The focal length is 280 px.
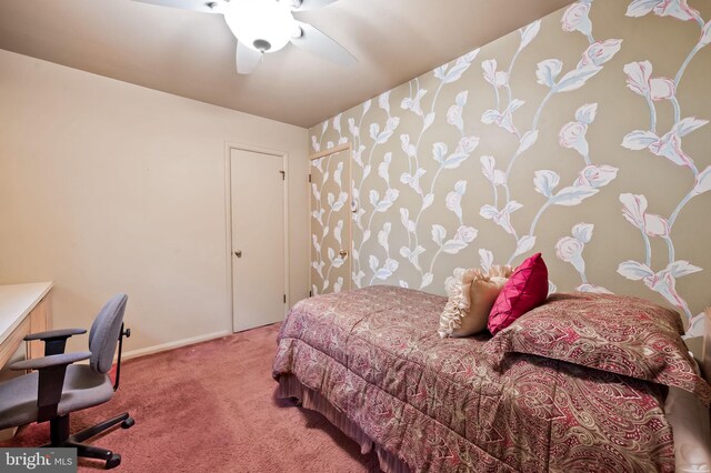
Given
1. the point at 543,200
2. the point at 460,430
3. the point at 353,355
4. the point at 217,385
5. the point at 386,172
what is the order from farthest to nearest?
the point at 386,172
the point at 217,385
the point at 543,200
the point at 353,355
the point at 460,430

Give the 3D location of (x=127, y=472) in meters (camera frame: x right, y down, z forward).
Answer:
(-1.14, 1.18, 1.41)

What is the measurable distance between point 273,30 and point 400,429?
1996 mm

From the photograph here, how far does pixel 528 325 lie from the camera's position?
1.03 meters

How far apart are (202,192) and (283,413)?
7.54 feet

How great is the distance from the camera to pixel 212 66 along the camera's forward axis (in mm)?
2279

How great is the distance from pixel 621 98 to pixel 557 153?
1.24 ft

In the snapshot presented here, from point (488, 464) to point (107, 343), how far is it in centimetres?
180

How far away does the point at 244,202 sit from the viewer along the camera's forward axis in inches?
129

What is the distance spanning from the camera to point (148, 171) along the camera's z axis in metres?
2.68

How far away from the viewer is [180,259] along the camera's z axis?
9.46ft

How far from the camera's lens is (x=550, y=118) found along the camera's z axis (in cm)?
178

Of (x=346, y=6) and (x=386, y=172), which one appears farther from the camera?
(x=386, y=172)

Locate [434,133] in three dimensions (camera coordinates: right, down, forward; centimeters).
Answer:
(68, -88, 239)

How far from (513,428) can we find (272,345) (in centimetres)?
249

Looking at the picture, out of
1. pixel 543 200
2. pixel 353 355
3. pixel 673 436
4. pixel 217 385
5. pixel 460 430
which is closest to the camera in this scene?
pixel 673 436

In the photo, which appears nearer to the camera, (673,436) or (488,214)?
(673,436)

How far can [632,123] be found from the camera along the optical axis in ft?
4.95

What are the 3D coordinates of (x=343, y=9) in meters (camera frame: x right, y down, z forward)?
(-0.07, -1.39, 1.71)

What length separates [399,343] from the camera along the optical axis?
136 cm

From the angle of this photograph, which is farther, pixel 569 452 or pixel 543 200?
pixel 543 200

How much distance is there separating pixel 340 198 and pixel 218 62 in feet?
5.59

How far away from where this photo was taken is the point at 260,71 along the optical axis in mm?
2373
